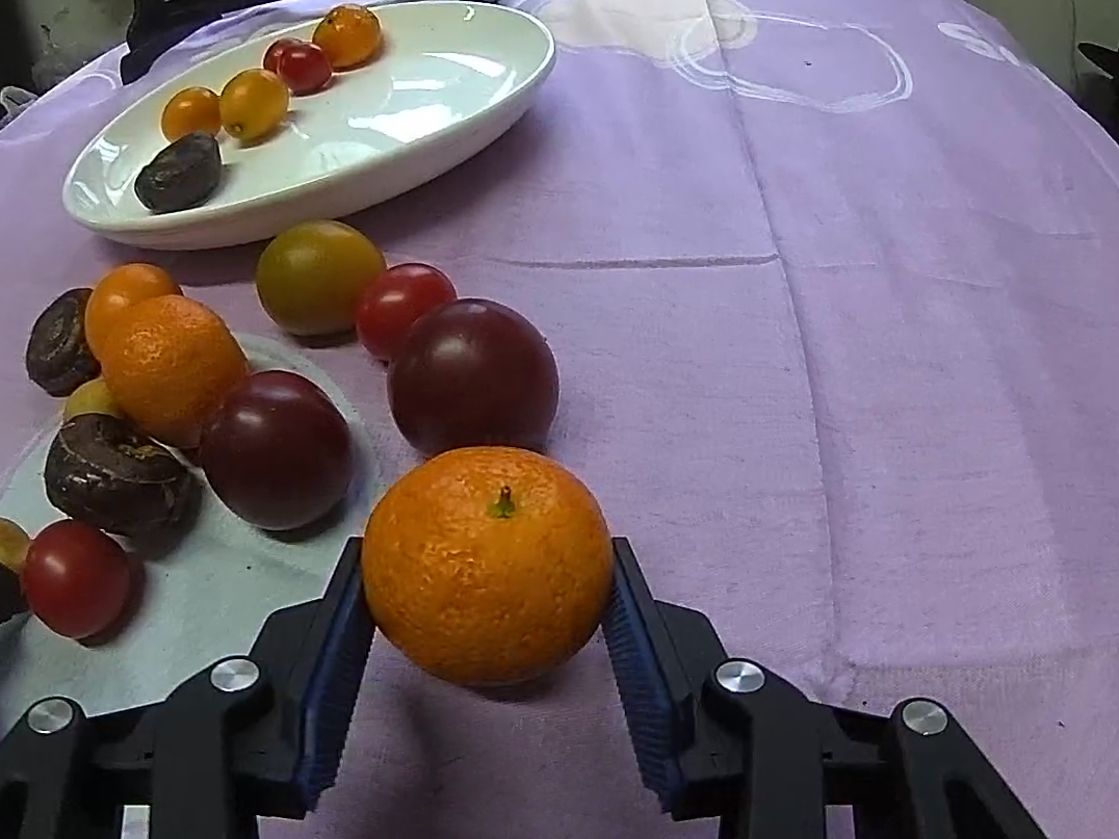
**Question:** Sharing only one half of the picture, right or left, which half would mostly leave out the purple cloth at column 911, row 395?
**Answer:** left

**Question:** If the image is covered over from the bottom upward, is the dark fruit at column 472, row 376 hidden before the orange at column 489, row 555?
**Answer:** no

